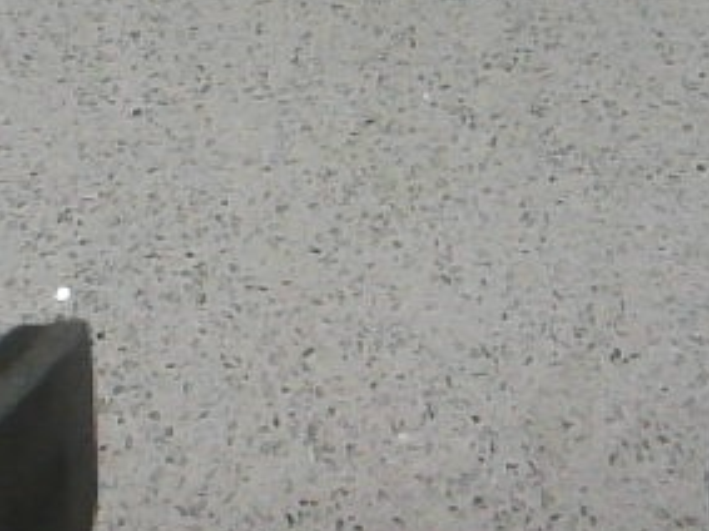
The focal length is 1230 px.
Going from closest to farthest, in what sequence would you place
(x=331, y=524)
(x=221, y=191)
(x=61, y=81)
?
(x=331, y=524) < (x=221, y=191) < (x=61, y=81)

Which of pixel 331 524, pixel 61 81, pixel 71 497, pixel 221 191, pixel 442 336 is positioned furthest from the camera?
pixel 61 81

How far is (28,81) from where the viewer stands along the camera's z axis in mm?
365

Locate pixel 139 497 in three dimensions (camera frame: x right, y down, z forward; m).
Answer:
(-0.051, 0.054, 0.303)

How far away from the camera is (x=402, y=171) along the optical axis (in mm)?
342

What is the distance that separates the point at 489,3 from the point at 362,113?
5.6cm

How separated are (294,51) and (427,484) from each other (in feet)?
0.450

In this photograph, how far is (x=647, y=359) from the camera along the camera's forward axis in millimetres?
311

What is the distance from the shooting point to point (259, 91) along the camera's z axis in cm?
35.8

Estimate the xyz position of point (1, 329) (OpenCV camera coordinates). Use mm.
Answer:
(-91, 16, 326)

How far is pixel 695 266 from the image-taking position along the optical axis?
1.055ft

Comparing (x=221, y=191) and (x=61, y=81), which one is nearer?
(x=221, y=191)

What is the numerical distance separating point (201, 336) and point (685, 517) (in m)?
0.126

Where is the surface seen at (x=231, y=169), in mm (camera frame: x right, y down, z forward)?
(-35, -27, 346)

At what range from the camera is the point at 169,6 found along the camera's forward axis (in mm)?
376

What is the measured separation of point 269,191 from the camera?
0.342 meters

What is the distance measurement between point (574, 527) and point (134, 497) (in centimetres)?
10.4

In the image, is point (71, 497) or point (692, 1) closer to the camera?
point (71, 497)

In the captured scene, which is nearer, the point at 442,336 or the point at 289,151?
the point at 442,336

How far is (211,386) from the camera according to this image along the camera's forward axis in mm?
315

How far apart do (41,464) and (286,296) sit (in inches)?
8.72

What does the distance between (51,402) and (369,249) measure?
22.7cm

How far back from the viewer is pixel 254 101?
0.356 metres
